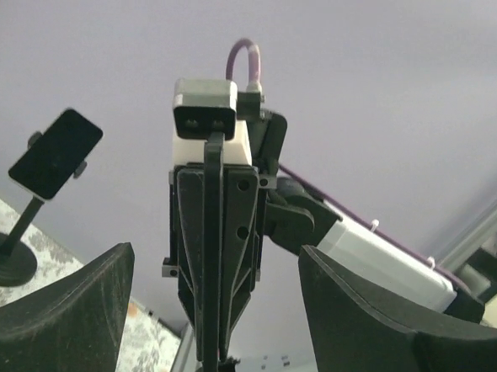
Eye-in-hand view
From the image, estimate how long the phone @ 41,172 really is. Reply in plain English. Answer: Lengthwise, the phone @ 41,172 comes in at around 5.4 inches.
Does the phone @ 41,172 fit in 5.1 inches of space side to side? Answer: yes
